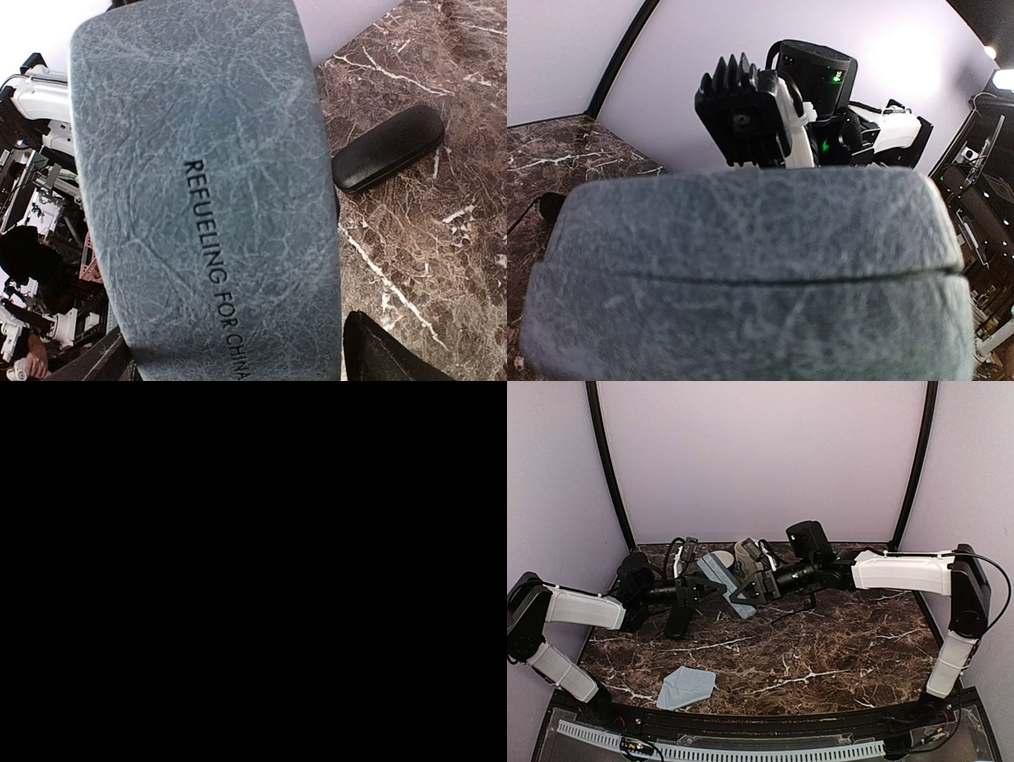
**Could you tell me how far to the left or right the case at 206,175 is from the fingers (centimetres)?**
1.0 centimeters left.

**Depth estimate for the case at 206,175, please.
A. 10.2 centimeters
B. 4.1 centimeters
C. 6.5 centimeters
D. 15.9 centimeters**
C

